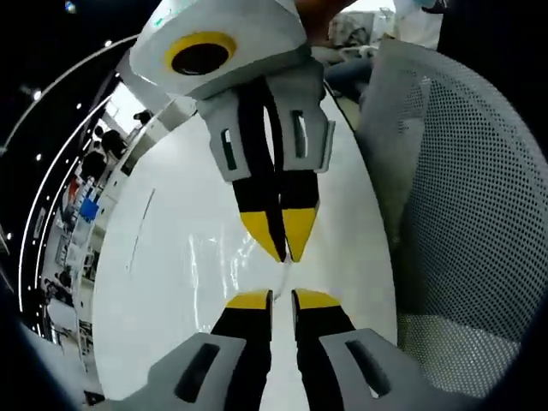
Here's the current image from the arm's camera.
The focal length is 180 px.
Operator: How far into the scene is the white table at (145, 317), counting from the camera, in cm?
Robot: Roughly 25.1 cm
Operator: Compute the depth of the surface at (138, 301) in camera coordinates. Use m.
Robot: Roughly 0.283 m
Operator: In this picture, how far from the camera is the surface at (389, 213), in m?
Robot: Roughly 0.187 m
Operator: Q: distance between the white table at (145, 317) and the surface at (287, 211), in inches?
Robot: Roughly 15.5 in
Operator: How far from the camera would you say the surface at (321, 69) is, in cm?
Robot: Roughly 7.6 cm
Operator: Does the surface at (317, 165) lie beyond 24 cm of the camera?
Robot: No
